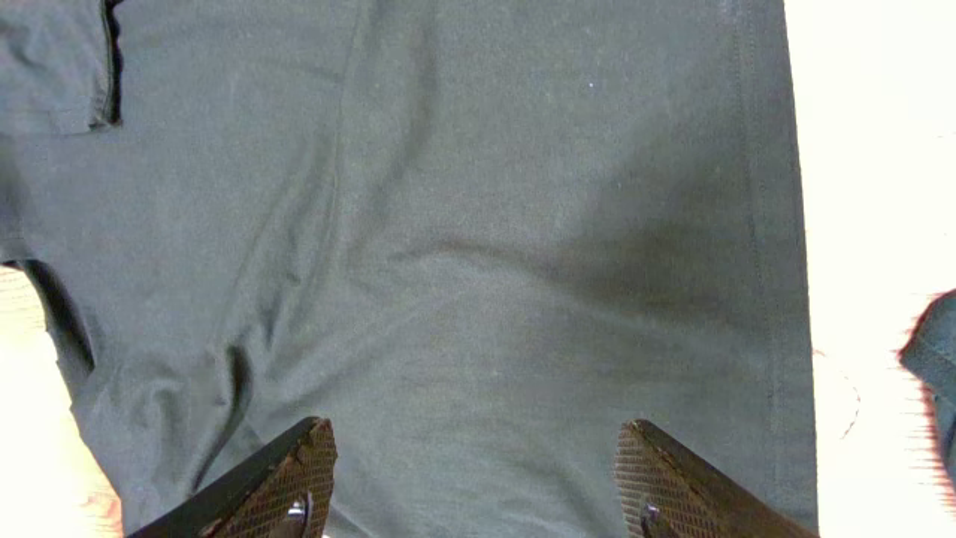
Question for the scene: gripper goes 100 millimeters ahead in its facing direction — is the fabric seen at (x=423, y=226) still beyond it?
yes
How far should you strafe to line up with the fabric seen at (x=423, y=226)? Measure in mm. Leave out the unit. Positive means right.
-31
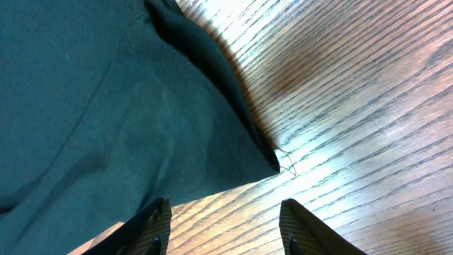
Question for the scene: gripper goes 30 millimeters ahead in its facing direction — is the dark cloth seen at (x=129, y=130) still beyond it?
yes
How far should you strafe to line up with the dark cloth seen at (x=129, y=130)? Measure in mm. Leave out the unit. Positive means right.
-66
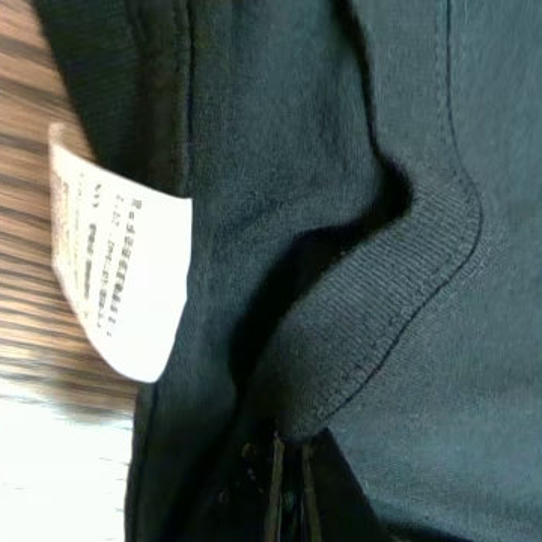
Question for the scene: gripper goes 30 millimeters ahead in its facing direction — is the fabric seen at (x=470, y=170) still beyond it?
yes
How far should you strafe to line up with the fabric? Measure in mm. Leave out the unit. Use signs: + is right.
42
